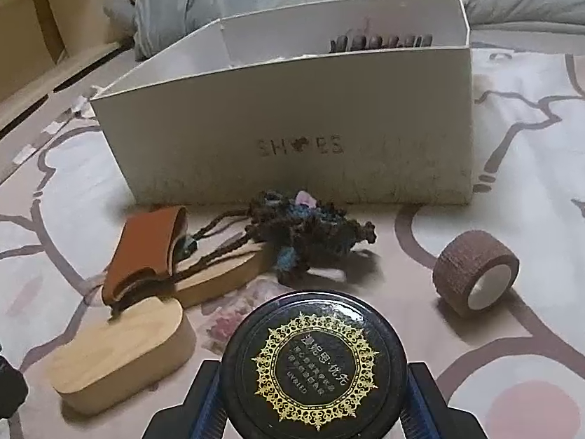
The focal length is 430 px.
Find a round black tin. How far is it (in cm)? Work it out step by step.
Pixel: (313, 369)
Opposite edges: (220, 370), (404, 389)
Span in pixels = √((404 - 220)² + (389 - 370)²) = 185 px
True span ≈ 4.5 cm
Distance = focal length × true span / span in pixels = 430 × 4.5 / 185 = 10.5 cm
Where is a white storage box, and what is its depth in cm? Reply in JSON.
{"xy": [251, 104], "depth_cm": 28.0}
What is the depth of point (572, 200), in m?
0.271
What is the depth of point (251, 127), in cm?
29.4
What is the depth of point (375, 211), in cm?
30.1
